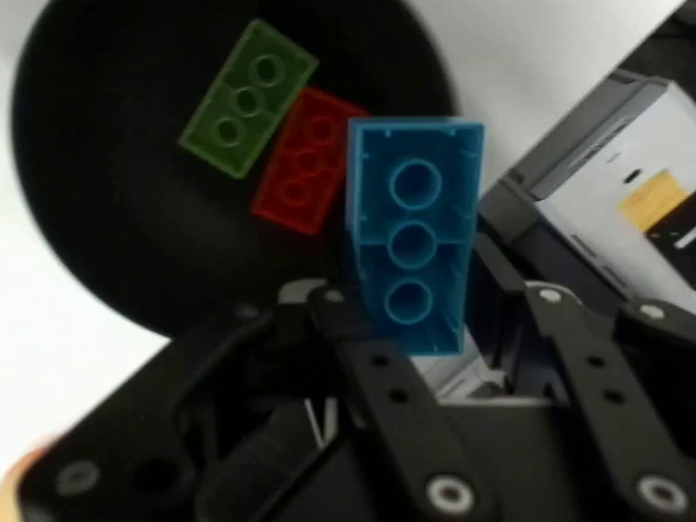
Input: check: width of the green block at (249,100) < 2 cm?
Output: No
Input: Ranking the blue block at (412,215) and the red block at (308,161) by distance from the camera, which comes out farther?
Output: The red block
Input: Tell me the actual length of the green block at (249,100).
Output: 6 cm
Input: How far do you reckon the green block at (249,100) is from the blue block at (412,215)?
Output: 13 cm
